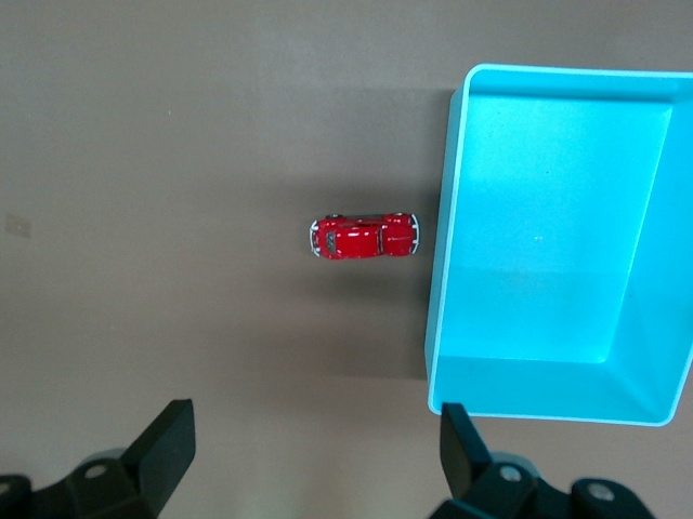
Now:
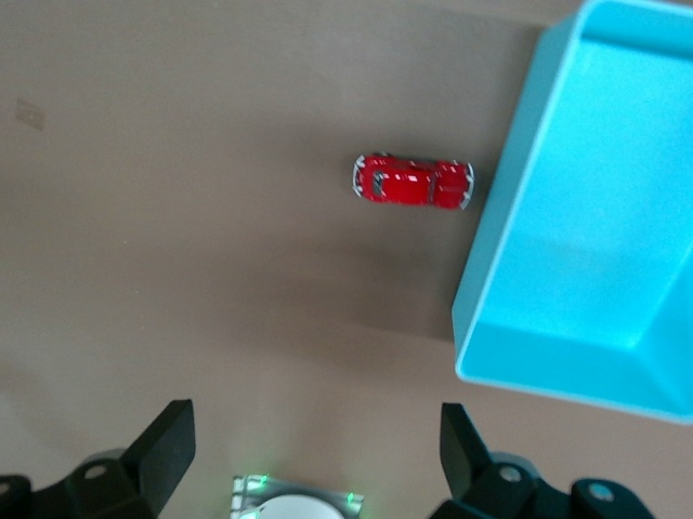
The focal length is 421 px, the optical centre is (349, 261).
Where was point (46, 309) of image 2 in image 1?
[43, 403]
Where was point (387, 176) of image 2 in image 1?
[339, 235]
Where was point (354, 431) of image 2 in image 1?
[355, 485]
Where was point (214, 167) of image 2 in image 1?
[186, 248]
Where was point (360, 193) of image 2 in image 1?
[318, 253]
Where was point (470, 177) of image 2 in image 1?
[415, 226]
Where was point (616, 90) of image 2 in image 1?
[527, 132]
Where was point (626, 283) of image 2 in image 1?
[582, 300]
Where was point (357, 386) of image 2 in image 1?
[350, 437]
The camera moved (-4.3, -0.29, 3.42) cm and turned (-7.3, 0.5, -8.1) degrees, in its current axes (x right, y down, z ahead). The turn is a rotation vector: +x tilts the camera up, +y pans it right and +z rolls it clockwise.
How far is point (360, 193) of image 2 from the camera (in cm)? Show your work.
Match in image 1: (318, 253)
Lens distortion: small
With the camera's turn undone = (318, 253) rotated by (7.3, -0.5, 8.1) degrees = (319, 194)
Disparity in x = 319 - 360 = -41 px
Pixels from centre = 319 - 349 = -30 px
Depth = (focal length × move right - pixels from centre × move ahead) / disparity = (421 × (-4.3) - (-30) × 3.42) / (-41) = (-1810.3 - (-102.6)) / (-41) = -1707.7 / (-41) = 41.7 cm
